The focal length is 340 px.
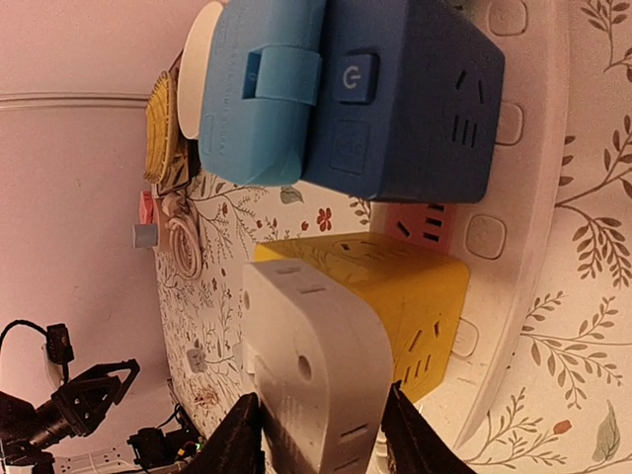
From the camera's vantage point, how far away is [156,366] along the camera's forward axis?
0.793 meters

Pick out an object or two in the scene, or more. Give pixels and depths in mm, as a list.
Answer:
- dark-blue cube [400,110]: 69 mm

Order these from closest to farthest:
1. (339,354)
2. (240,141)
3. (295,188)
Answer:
(339,354) < (240,141) < (295,188)

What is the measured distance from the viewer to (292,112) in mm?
80

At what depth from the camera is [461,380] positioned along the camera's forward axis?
12.2 centimetres

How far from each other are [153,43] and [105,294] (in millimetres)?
580

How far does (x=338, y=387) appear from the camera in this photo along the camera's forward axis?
0.065m

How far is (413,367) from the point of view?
0.357 feet

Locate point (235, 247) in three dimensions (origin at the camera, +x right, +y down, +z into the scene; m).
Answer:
(-0.087, 0.013, 0.349)

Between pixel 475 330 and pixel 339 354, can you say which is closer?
pixel 339 354

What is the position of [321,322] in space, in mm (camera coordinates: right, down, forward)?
(1, 18, 69)

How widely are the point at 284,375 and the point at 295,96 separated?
69 millimetres

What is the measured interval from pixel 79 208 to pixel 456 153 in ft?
2.684

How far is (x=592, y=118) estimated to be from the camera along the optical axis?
96mm

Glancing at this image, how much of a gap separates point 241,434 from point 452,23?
11.8 centimetres

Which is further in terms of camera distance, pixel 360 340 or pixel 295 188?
pixel 295 188

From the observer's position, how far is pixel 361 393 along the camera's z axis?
6.8cm

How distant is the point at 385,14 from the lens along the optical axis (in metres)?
0.065
